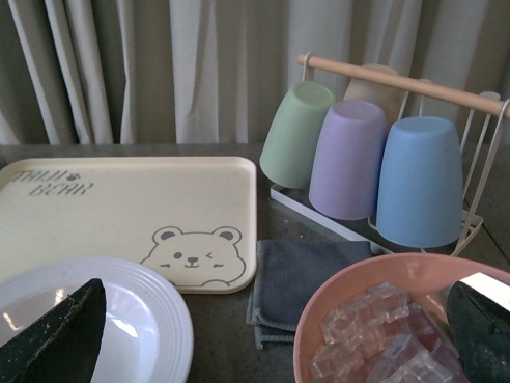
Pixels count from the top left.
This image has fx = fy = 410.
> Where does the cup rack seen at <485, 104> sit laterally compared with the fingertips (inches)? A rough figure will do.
Close to 8 in to the right.
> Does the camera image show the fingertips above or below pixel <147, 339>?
In the camera image, the fingertips are above pixel <147, 339>.
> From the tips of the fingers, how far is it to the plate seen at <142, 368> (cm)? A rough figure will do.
approx 27 cm
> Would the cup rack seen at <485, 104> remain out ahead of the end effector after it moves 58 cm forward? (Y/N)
N
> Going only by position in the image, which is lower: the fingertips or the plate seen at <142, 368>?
The plate seen at <142, 368> is lower in the image.
